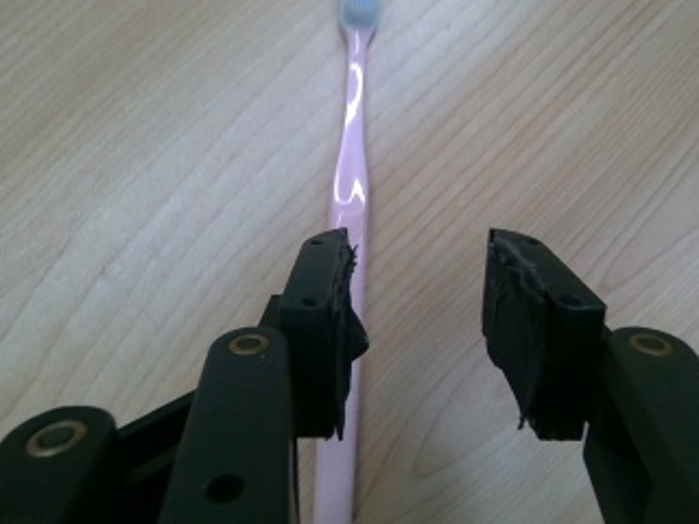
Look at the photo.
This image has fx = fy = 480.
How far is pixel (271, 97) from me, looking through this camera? 150 millimetres
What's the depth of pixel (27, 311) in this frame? 148 millimetres
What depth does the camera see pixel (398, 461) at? 155 millimetres
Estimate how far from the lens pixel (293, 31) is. 149 millimetres
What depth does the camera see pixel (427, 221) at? 153 millimetres
